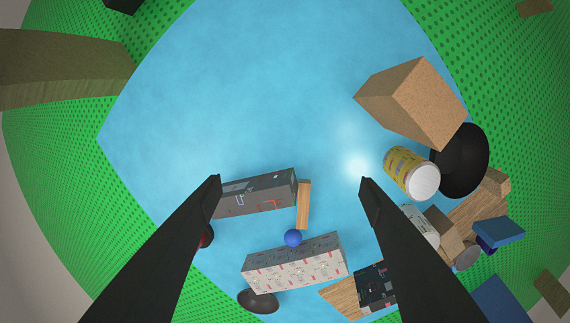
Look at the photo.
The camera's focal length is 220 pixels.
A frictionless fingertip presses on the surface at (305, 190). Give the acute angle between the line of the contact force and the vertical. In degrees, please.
0

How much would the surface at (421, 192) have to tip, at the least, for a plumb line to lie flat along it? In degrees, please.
90

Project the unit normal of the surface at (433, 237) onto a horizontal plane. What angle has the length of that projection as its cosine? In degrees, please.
89

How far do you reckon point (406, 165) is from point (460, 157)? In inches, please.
8.2

